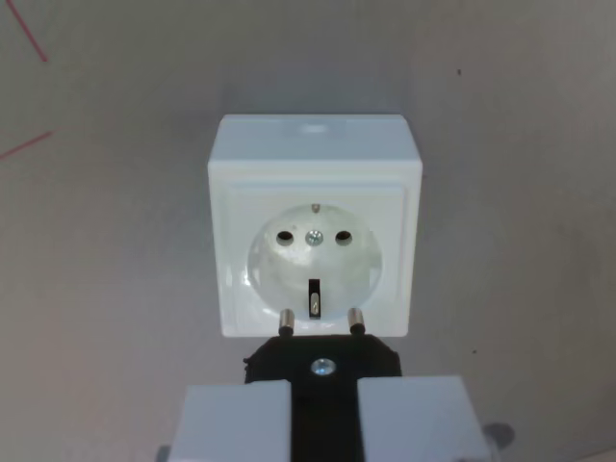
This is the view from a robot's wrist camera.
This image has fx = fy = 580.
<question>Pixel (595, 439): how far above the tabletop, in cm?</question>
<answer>about 0.0 cm</answer>
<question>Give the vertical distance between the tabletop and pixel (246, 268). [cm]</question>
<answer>about 5.0 cm</answer>
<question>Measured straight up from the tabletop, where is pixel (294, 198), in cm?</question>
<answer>about 5.1 cm</answer>
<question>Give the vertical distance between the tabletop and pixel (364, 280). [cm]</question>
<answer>about 4.4 cm</answer>
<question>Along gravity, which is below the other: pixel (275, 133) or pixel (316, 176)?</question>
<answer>pixel (275, 133)</answer>
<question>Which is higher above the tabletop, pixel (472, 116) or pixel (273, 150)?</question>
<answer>pixel (273, 150)</answer>
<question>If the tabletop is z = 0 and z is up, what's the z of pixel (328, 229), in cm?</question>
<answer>about 3.5 cm</answer>
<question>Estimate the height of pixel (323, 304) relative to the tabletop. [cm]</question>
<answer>about 4.4 cm</answer>
